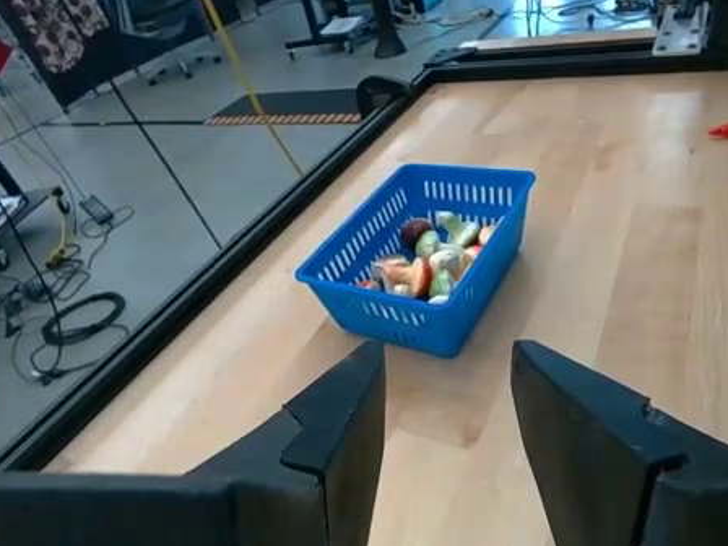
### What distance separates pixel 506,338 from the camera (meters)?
0.329

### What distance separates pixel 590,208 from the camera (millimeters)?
415

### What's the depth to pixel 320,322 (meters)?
0.390

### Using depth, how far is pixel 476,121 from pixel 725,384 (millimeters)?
419

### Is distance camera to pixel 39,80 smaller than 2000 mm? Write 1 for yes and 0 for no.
0

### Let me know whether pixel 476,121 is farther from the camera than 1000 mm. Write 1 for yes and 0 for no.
0

